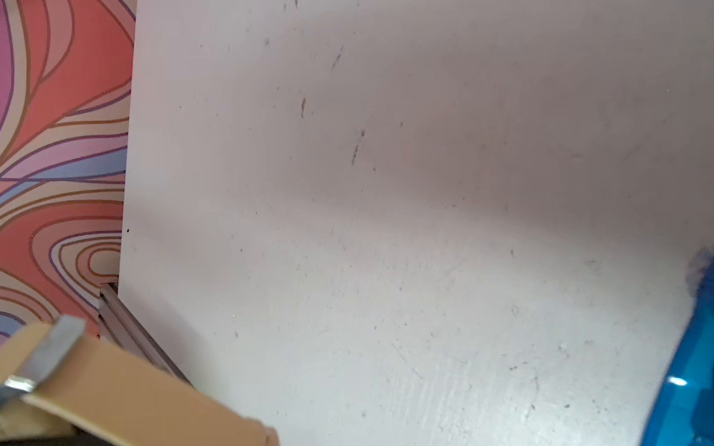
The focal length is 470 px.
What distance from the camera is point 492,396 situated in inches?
8.11

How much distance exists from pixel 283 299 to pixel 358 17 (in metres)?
0.16

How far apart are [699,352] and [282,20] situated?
0.945 feet

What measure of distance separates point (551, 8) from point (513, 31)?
15 mm

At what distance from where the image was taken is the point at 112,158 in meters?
0.57

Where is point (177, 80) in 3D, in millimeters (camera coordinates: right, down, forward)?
(-175, -126, 441)

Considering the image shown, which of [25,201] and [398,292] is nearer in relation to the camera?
[398,292]

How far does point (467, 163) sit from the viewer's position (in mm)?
223

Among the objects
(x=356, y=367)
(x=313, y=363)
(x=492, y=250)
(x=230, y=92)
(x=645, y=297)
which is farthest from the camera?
(x=230, y=92)

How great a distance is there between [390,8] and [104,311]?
512mm

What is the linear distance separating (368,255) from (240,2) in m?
0.22

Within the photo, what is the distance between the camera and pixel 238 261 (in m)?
0.35

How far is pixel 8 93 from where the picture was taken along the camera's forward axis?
1.589ft

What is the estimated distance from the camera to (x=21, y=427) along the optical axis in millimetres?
73

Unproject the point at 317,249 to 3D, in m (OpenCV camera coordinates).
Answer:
(-0.026, 0.016, 0.289)

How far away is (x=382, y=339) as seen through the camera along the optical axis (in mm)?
248

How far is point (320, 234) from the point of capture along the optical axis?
0.29 m

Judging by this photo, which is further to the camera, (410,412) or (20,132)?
(20,132)

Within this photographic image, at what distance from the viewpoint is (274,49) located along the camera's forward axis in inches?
13.07

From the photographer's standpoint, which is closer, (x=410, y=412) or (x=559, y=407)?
(x=559, y=407)

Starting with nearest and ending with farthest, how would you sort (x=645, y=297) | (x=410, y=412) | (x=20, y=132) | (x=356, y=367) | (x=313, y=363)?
(x=645, y=297) → (x=410, y=412) → (x=356, y=367) → (x=313, y=363) → (x=20, y=132)

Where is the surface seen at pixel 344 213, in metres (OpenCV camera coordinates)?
(-0.010, -0.004, 0.275)
